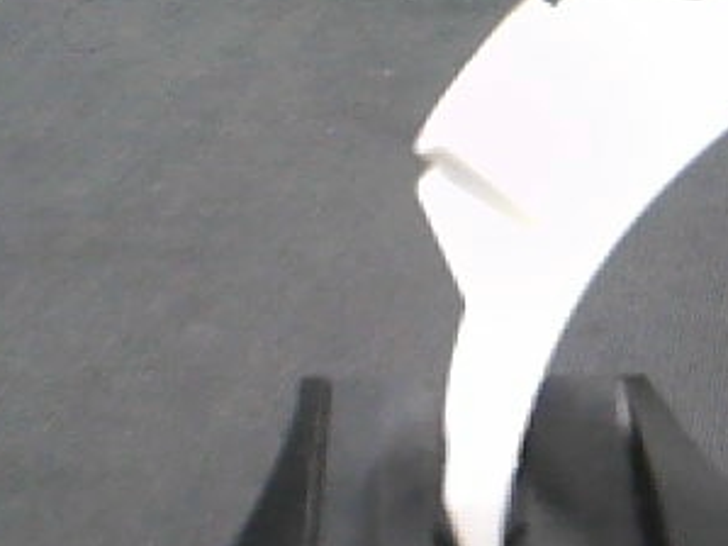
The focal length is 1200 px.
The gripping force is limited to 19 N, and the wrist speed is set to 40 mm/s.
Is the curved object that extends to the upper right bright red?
No, it is white.
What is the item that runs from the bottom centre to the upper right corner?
A curved white object with a notch.
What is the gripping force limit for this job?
The gripping force limit is 19 N.
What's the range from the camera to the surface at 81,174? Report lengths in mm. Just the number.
783
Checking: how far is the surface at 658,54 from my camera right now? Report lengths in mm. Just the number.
108
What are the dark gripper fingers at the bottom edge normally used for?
Grasping and holding objects.
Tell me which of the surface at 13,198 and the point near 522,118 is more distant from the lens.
surface at 13,198
